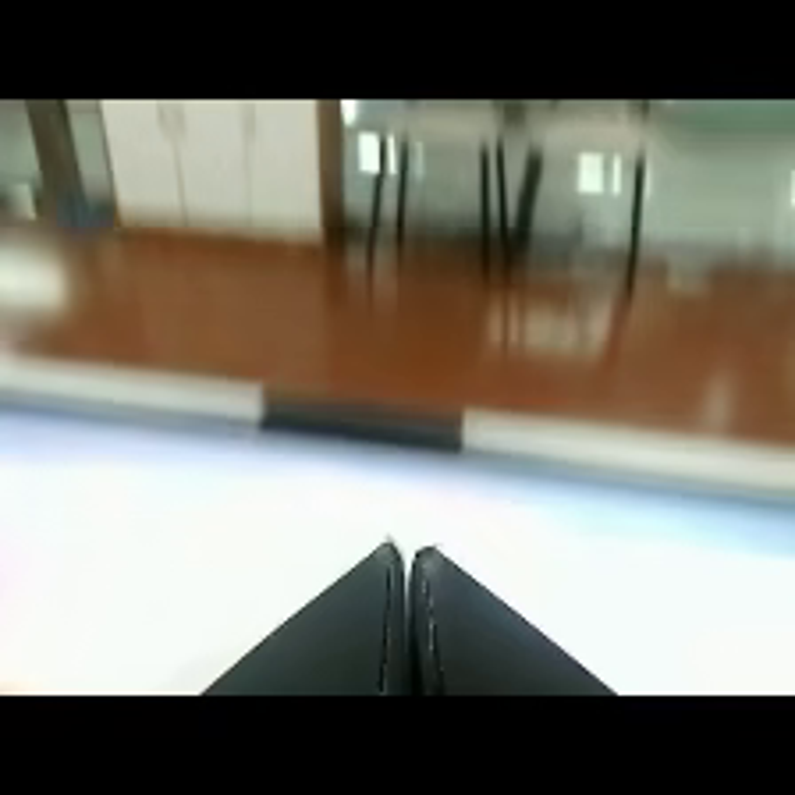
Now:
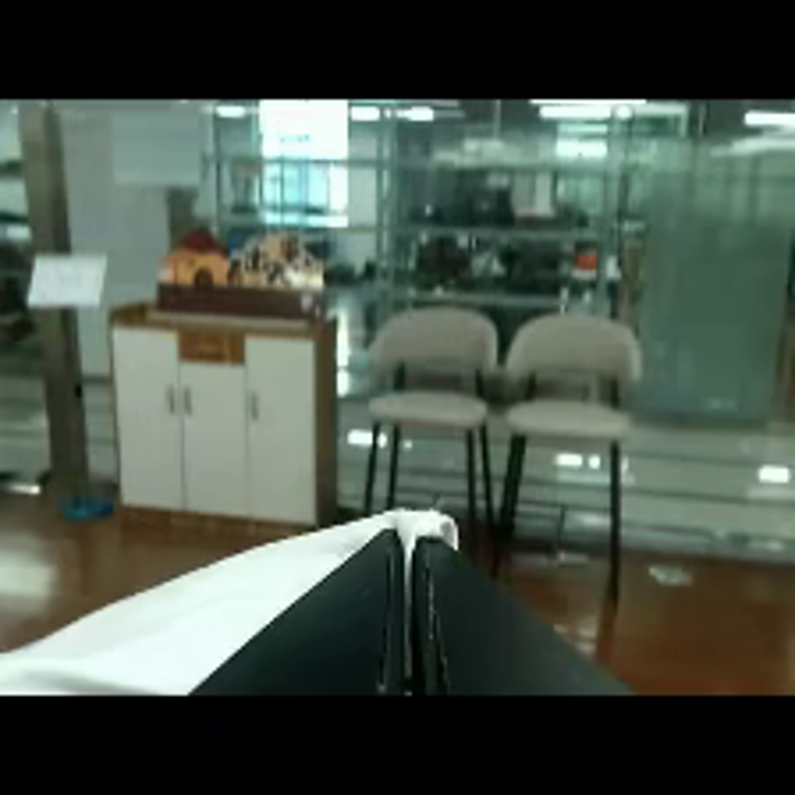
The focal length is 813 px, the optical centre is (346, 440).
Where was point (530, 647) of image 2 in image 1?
on the gripper
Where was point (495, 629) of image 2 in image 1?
on the gripper
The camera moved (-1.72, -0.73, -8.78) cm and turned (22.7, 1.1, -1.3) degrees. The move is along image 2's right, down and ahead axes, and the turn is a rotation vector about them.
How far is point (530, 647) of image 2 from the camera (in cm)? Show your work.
Match in image 1: it moves with the camera, so can't triangulate
Estimated depth ≈ 11.5 cm
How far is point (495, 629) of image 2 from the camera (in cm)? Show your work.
Match in image 1: it moves with the camera, so can't triangulate
Estimated depth ≈ 12.3 cm
